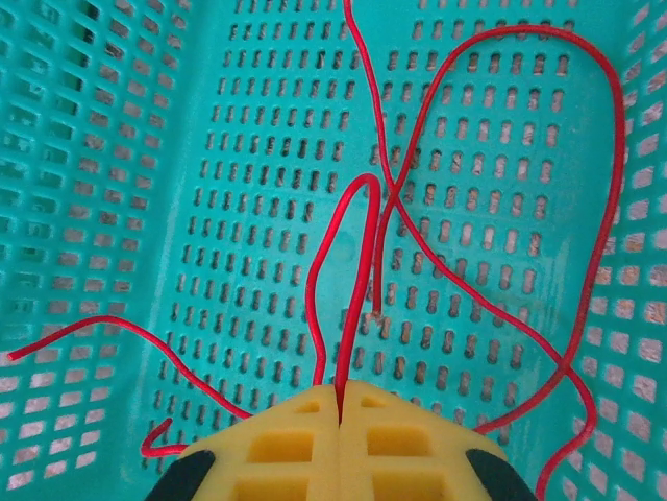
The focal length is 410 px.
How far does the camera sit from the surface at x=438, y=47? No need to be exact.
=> 18 cm
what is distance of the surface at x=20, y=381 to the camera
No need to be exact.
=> 17 cm
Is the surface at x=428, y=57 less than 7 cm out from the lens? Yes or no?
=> no
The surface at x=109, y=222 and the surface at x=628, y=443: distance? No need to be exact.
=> 21 cm
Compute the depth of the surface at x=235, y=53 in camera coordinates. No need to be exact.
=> 21 cm
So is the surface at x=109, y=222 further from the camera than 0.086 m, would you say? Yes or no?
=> yes
